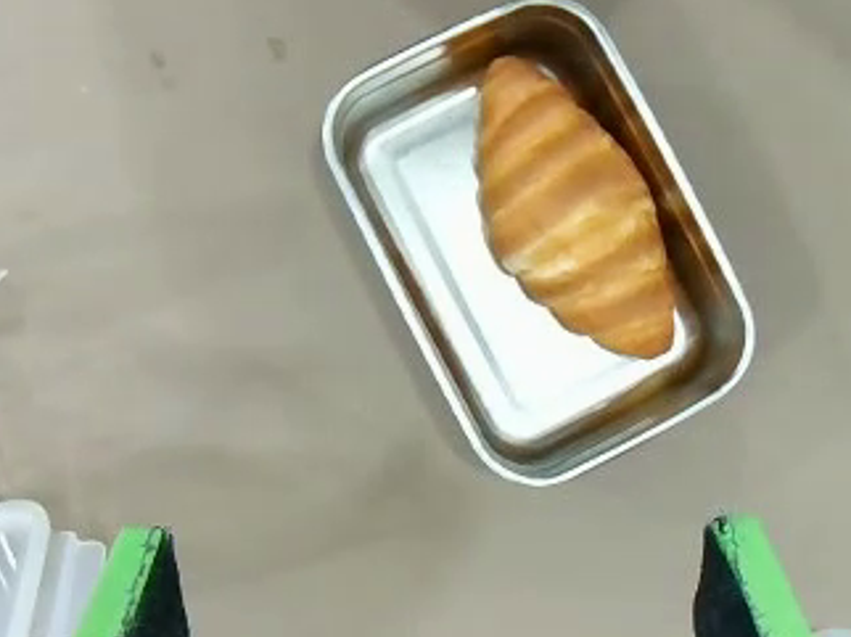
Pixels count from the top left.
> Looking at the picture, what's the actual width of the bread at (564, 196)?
6.8cm
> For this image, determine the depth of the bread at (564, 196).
39.0cm
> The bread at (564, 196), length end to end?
12.0cm
